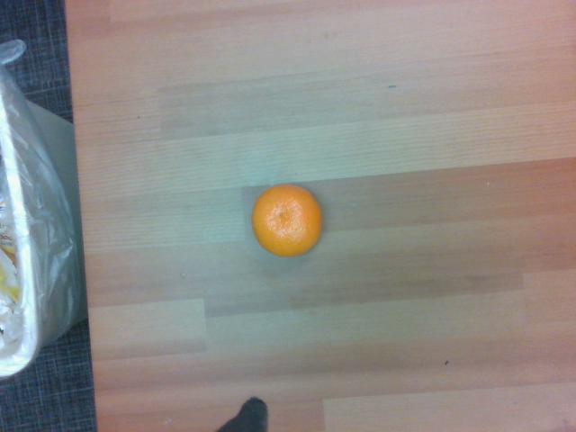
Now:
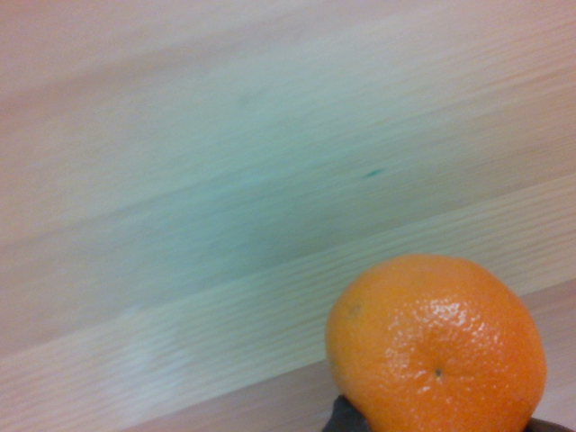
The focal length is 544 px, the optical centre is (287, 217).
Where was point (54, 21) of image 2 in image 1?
out of view
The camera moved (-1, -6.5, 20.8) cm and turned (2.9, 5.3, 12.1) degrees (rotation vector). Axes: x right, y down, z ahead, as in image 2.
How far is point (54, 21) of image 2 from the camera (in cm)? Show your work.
Same point in image 1: out of view, so can't triangulate
Depth ≈ 20.0 cm
